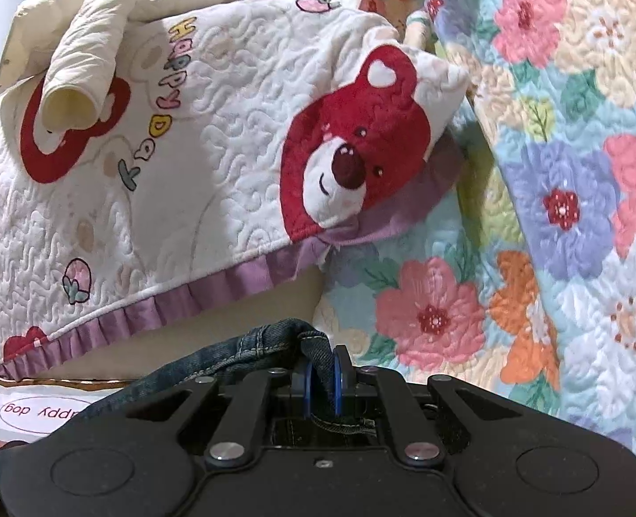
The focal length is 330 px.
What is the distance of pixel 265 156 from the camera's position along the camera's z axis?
386 millimetres

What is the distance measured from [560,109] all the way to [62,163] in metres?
0.647

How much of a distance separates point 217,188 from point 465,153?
0.322 meters

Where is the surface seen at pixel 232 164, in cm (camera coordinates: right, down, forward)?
(-10.5, -11.6, 38.8)

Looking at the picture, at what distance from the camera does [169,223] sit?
1.293ft

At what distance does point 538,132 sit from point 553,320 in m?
0.211

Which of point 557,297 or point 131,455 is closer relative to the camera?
point 131,455

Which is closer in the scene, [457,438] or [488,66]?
[457,438]

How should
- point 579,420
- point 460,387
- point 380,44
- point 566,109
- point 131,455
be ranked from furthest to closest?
point 380,44
point 566,109
point 579,420
point 460,387
point 131,455

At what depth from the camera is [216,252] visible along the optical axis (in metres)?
0.397

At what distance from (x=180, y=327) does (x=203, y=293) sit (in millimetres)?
78

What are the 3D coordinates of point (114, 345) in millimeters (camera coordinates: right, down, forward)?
(-322, 131, 438)

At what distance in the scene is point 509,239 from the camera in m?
0.350

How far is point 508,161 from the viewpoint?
0.304 metres

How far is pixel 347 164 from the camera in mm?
345

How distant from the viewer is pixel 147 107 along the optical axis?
36.6 centimetres

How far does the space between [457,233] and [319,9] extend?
360 millimetres

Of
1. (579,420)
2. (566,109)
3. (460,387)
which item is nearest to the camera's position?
(460,387)

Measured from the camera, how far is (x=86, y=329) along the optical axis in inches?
16.62

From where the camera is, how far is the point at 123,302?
0.411m

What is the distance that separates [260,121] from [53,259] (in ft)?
1.233

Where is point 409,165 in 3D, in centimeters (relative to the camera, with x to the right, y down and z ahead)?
(10.3, -10.6, 35.5)

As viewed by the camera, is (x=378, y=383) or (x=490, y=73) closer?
(x=378, y=383)
